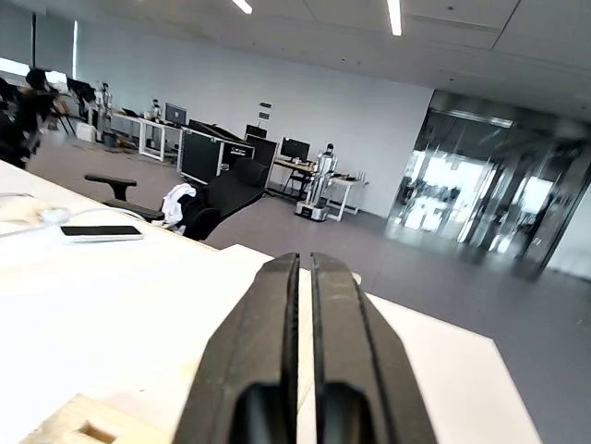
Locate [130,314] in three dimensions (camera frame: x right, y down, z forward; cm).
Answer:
(-26.6, 11.3, 43.8)

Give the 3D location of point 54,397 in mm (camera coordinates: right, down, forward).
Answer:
(-260, 163, 291)

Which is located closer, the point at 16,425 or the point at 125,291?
the point at 16,425

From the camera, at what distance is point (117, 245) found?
62.9cm

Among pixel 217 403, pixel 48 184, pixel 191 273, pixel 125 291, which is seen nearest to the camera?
pixel 217 403

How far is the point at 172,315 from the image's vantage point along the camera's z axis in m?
0.46

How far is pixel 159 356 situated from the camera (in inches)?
14.91

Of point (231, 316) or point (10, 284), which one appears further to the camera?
point (10, 284)

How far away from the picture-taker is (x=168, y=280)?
0.55 metres

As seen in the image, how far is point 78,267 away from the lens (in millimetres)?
513

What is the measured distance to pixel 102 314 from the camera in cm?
42.5

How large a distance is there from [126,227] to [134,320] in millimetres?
376

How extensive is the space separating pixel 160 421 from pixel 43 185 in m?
0.90

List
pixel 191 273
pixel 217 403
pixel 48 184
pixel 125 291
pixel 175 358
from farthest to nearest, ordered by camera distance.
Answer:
pixel 48 184 > pixel 191 273 > pixel 125 291 > pixel 175 358 > pixel 217 403

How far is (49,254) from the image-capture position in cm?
52.6

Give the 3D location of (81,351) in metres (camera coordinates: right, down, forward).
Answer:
(-0.278, 0.138, 0.354)

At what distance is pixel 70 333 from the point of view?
376 mm

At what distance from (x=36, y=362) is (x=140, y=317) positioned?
0.13m

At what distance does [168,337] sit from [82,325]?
11.5cm

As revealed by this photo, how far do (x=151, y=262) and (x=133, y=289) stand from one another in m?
0.11

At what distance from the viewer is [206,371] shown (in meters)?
0.06

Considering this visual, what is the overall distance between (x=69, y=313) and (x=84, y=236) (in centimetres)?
27.4

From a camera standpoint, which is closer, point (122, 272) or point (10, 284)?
point (10, 284)
